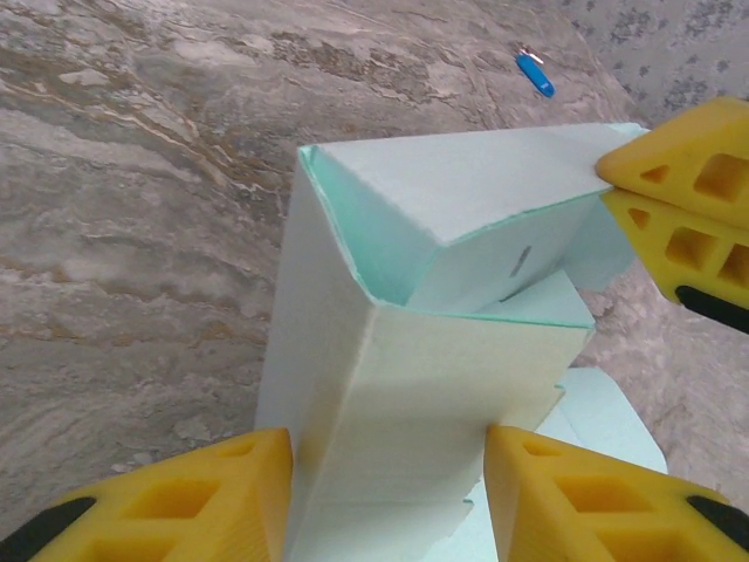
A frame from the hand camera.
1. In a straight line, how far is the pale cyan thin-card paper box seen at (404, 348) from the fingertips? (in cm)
Something like 3.3 centimetres.
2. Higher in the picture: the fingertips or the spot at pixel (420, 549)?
In the picture, the fingertips appear higher than the spot at pixel (420, 549).
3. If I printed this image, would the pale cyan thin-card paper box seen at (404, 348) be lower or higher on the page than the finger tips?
The pale cyan thin-card paper box seen at (404, 348) is higher in the image.
